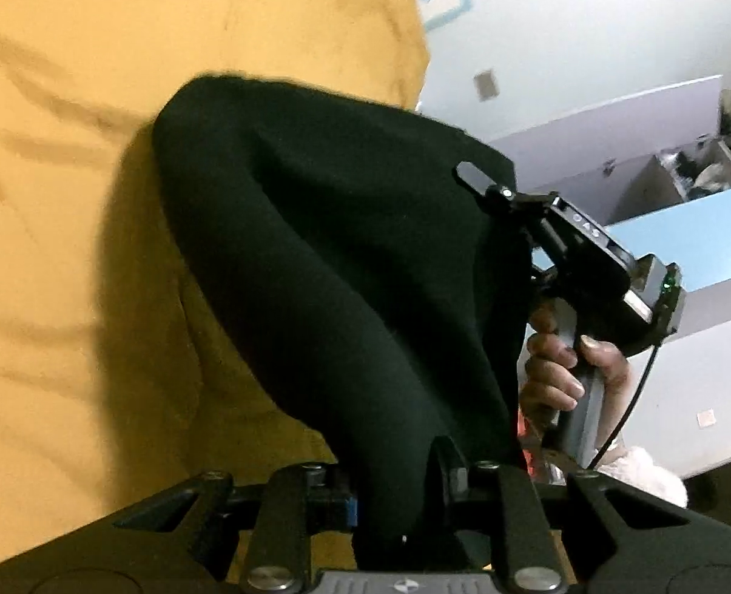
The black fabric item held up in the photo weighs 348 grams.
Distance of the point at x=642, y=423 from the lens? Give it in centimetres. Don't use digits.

One hundred seventy-nine centimetres

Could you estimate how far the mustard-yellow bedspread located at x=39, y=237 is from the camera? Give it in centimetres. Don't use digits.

Twenty-two centimetres

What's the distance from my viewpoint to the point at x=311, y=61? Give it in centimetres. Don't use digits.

Seventy-nine centimetres

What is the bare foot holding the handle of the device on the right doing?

It's a hand, not a foot, that is gripping the handle.

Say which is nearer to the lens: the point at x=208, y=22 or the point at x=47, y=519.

The point at x=47, y=519

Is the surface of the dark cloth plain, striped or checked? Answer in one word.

Plain

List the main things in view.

Black cloth, yellow fabric, gripper jaws, hand holding a handheld device, cable, pale wall

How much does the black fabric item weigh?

The black fabric item weighs 348 grams.

